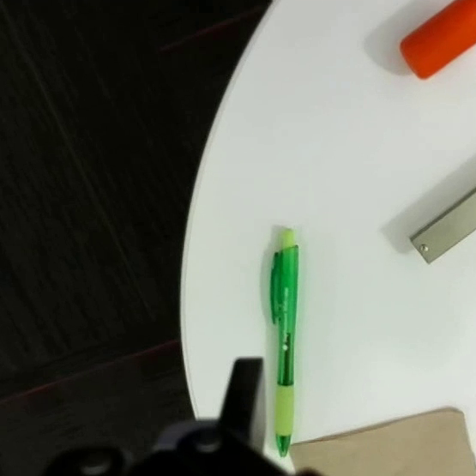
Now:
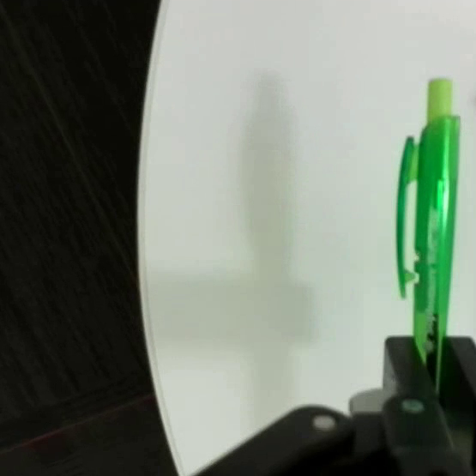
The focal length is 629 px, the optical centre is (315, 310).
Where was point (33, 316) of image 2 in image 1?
[29, 283]
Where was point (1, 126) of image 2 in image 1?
out of view
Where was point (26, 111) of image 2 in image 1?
[23, 99]
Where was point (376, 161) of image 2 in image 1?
[325, 259]
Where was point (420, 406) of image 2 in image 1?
on the gripper
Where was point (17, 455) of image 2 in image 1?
[14, 405]
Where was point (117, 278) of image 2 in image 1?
[106, 252]
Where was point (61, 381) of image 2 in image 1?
[54, 341]
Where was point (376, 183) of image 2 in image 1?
[324, 272]
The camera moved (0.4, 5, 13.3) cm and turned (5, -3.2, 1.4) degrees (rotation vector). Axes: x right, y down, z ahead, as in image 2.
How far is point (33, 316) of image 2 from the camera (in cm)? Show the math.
Same point in image 1: (29, 283)
Lens distortion: small
Without the rotation = (29, 283) rotated by (-5, 3.2, -1.4) degrees = (70, 344)
Parallax in x = 70 - 33 = 37 px
Pixels from centre = 70 - 315 = -245 px
Depth = (focal length * move right - pixels from centre * move ahead) / parallax = (629 * 0.4 - (-245) * 13.3) / 37 = (251.6 - (-3258.5)) / 37 = 3510.1 / 37 = 94.9 cm
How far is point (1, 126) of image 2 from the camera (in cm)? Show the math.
Same point in image 1: out of view, so can't triangulate
Estimated depth: about 87.2 cm
